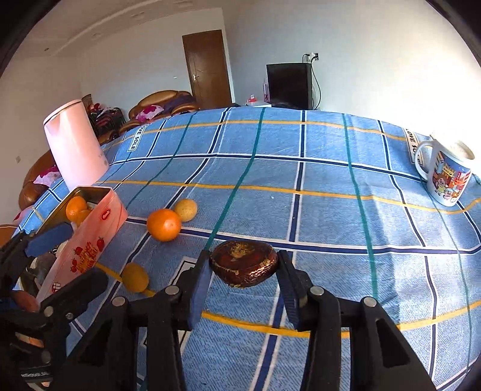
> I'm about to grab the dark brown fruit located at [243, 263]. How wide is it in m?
0.040
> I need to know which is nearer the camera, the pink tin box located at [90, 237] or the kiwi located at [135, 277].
kiwi
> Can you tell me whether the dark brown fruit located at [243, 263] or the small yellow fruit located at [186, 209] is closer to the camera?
dark brown fruit
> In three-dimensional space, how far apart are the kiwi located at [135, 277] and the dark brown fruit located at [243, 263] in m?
0.101
